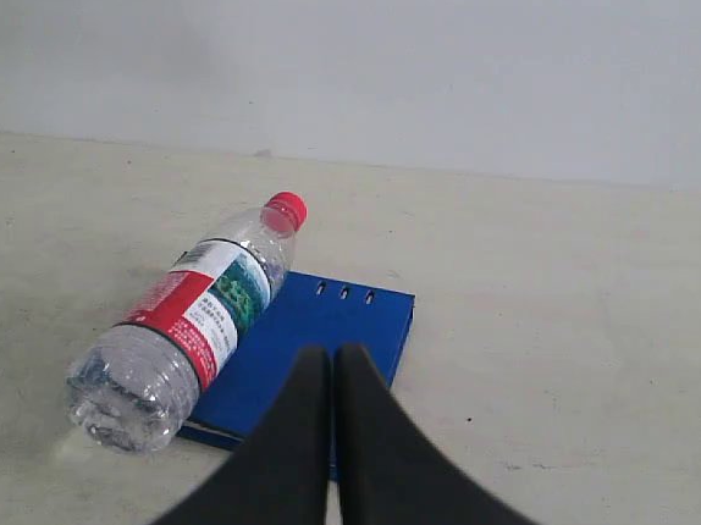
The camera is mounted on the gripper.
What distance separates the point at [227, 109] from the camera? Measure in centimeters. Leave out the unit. 68.0
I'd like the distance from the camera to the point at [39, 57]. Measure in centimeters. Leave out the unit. 67.9
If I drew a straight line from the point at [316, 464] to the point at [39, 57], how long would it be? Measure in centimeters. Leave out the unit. 74.6
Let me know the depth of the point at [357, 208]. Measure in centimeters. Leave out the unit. 60.9
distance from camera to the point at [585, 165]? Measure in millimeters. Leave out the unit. 652
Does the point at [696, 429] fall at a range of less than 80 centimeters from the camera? yep
